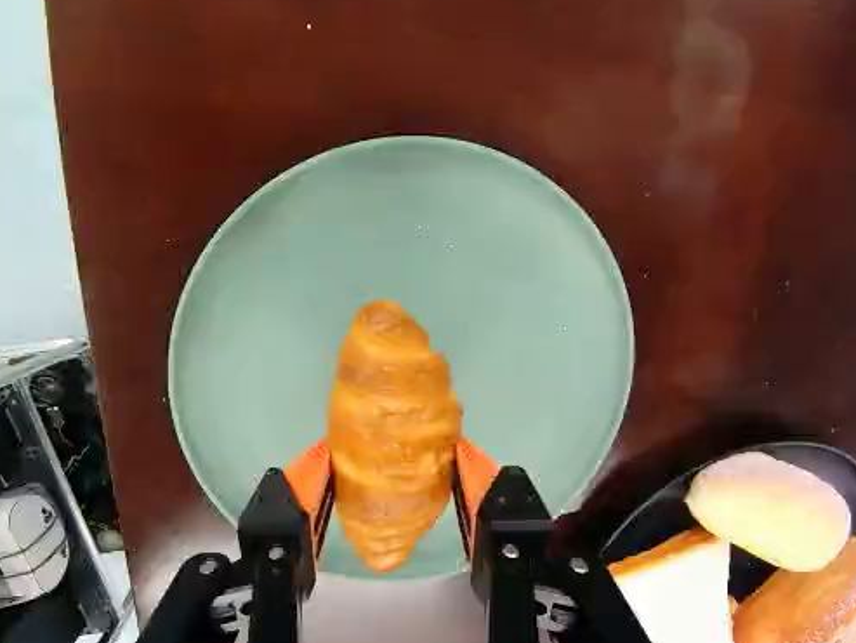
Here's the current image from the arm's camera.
The span of the pale bun at (773,508) from edge to edge is 5.9 cm.
Lengthwise, the pale bun at (773,508) comes in at around 9.9 cm.
Out of the black dish at (853,471) and the croissant at (395,424), the one further from the camera is the black dish.
The croissant at (395,424) and the browner bun at (820,616) are 34.5 cm apart.
The pale bun at (773,508) and the black dish at (853,471) are 12.5 cm apart.
